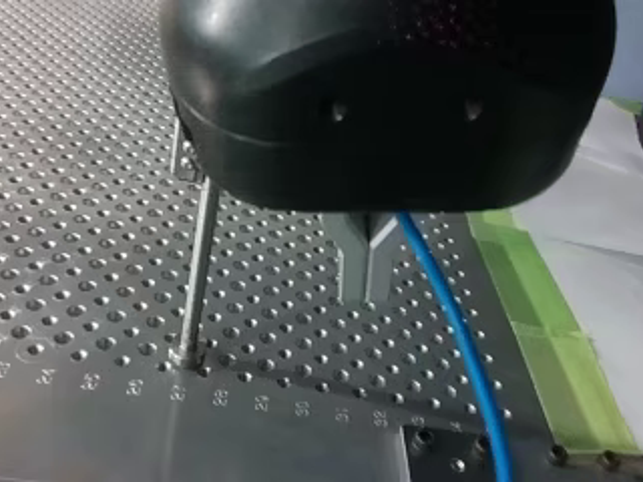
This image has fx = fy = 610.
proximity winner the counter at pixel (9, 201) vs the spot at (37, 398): The spot at (37, 398).
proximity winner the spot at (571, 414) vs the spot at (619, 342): The spot at (571, 414).
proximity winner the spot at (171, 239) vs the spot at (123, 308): The spot at (123, 308).
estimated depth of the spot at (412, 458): 28.0cm.
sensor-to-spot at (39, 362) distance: 28.4cm.
